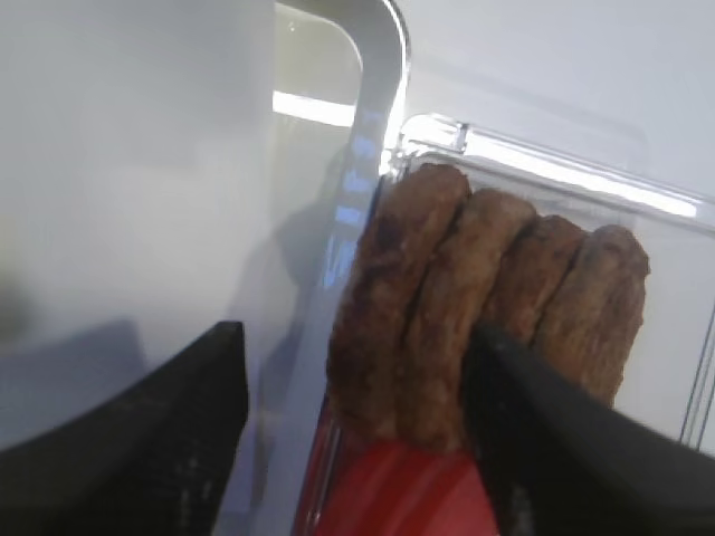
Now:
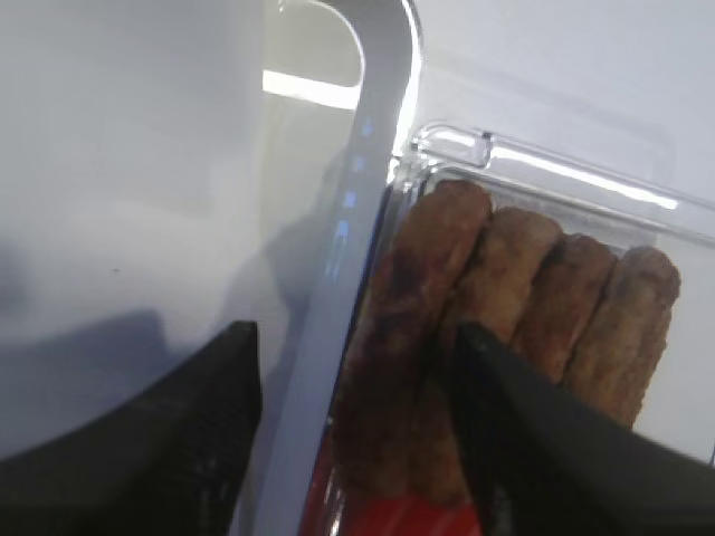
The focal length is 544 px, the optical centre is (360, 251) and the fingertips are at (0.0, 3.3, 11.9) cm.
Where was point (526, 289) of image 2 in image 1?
[497, 254]
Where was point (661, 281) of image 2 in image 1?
[624, 252]
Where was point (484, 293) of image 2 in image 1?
[459, 255]
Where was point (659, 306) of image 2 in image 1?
[622, 273]
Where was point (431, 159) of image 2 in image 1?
[416, 146]
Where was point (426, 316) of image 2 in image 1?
[406, 269]
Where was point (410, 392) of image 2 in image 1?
[397, 340]
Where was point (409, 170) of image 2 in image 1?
[398, 158]
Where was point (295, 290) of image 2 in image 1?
[302, 270]
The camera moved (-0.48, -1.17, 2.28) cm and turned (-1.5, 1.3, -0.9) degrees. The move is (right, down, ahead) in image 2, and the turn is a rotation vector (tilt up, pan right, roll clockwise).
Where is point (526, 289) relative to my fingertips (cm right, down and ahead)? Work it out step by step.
Match in image 1: (497, 254)
Lens distortion: small
With the camera's turn undone = (497, 254) rotated by (1.5, -1.3, 0.9) degrees = (484, 242)
Disparity in y = 242 - 289 = -47 px
Pixels from centre = 242 - 251 = -9 px
Depth = (focal length · move down - pixels from centre · move ahead) / disparity = (544 · (-1.17) - (-9) · 2.28) / (-47) = (-636.48 - (-20.52)) / (-47) = -615.96 / (-47) = 13.1 cm
Right of the camera = (x - centre x) · depth / focal length = (526 - 360) · 13.1 / 544 = 4.0 cm
Down from the camera = (y - centre y) · depth / focal length = (289 - 251) · 13.1 / 544 = 0.9 cm
Offset = (right, down, depth) - fingertips = (4.0, 0.9, 13.1) - (0.0, 3.3, 11.9) = (4.0, -2.4, 1.2) cm
If I closed now, would that point be between the fingertips? no
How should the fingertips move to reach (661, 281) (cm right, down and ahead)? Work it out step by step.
Match in image 1: (624, 252)
Lens distortion: small
With the camera's turn undone = (624, 252) rotated by (1.5, -1.3, 0.9) degrees = (609, 242)
Disparity in x = 609 - 661 = -52 px
Pixels from centre = 609 - 360 = 249 px
Depth = (focal length · move right - pixels from centre · move ahead) / disparity = (544 · (-0.48) - 249 · 2.28) / (-52) = (-261.12 - 567.72) / (-52) = -828.84 / (-52) = 15.9 cm
Right of the camera = (x - centre x) · depth / focal length = (661 - 360) · 15.9 / 544 = 8.8 cm
Down from the camera = (y - centre y) · depth / focal length = (281 - 251) · 15.9 / 544 = 0.9 cm
Offset = (right, down, depth) - fingertips = (8.8, 0.9, 15.9) - (0.0, 3.3, 11.9) = (8.8, -2.4, 4.0) cm
If I closed now, would that point be between the fingertips? no
